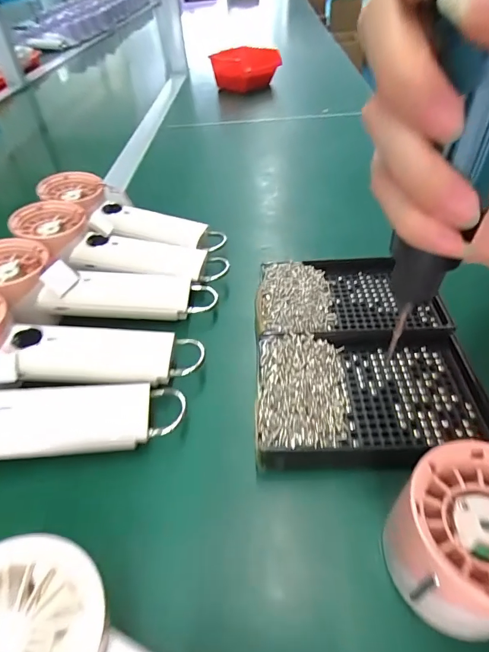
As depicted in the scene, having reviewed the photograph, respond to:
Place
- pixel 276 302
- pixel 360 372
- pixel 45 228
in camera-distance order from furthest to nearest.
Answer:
pixel 45 228 > pixel 276 302 > pixel 360 372

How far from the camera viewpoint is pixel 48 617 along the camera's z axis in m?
0.142

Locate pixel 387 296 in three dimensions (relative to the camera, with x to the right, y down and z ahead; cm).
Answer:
(11.4, -2.4, 31.9)

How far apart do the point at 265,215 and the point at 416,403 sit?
278 millimetres

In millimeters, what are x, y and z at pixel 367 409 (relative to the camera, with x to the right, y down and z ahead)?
(75, 51, 245)

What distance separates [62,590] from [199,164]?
760mm

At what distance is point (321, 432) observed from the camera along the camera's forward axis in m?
0.228

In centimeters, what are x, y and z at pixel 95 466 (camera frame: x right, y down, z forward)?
(-9.3, 8.8, 24.6)

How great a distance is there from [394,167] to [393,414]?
15.3cm

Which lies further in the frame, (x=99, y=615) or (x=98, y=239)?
(x=98, y=239)

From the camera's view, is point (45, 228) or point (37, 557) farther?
point (45, 228)

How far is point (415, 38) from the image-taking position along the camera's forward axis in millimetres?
122

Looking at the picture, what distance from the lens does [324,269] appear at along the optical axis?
0.342 m

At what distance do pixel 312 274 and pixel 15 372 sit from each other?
233 mm

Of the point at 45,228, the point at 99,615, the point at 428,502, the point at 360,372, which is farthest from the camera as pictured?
the point at 45,228

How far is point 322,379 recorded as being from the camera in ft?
0.834

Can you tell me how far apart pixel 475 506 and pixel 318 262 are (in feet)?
0.720

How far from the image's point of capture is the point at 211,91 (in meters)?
1.019

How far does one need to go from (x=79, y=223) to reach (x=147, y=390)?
18.3 centimetres

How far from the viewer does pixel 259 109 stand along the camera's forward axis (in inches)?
35.70

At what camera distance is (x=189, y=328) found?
33.1 centimetres

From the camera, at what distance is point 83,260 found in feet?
1.144

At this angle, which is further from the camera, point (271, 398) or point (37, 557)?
point (271, 398)
